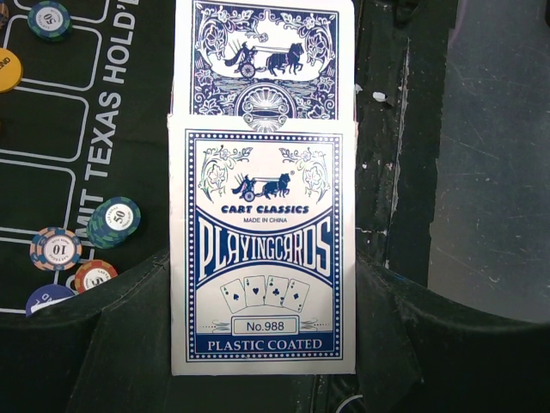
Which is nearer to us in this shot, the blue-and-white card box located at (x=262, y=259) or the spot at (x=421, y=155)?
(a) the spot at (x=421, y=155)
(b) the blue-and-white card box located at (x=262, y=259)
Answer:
(b)
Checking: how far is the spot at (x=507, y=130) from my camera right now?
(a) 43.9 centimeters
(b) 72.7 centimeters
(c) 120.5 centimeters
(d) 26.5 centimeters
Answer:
(a)
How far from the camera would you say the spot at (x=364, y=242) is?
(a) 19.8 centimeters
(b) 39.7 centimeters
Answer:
(b)
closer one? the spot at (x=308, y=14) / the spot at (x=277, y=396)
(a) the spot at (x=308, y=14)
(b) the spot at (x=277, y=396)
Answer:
(a)
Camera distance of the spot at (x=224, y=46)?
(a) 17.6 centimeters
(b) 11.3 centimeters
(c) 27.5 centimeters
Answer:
(b)
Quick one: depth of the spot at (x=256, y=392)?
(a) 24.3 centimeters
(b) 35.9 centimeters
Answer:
(b)
